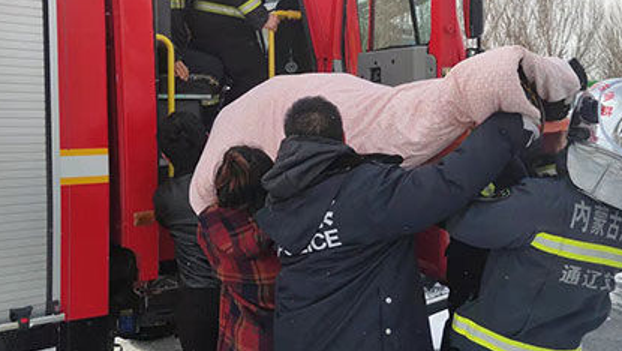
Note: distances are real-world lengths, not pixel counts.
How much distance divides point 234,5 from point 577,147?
7.09ft

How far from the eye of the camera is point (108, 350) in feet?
9.57

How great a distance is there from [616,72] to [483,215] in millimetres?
24286

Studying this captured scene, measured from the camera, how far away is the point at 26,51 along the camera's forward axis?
2.49 meters

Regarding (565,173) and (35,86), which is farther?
(35,86)

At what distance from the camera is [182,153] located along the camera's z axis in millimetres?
2818

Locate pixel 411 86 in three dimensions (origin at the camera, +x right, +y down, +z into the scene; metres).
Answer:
(0.41, -0.37, 2.54)

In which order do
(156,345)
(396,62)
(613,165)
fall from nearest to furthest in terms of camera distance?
1. (613,165)
2. (396,62)
3. (156,345)

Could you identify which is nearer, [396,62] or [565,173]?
[565,173]

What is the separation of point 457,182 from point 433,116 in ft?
1.50

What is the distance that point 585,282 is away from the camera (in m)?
2.02

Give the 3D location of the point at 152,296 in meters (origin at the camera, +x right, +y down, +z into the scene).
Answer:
(-0.76, 0.58, 3.11)

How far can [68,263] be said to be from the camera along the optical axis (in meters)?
2.62

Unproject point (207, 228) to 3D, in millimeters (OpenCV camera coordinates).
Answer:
(-376, 193, 2338)

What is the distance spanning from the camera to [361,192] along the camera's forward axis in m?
1.89

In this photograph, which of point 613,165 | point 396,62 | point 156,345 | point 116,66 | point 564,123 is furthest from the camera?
point 156,345

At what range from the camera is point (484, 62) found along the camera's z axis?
1979mm

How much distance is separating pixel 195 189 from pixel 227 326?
0.54 meters

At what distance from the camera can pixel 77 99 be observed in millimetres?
2621

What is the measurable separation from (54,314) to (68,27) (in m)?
1.15

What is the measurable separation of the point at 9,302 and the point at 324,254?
4.31 ft

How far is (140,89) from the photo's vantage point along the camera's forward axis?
286 cm

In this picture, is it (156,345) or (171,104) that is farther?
(156,345)
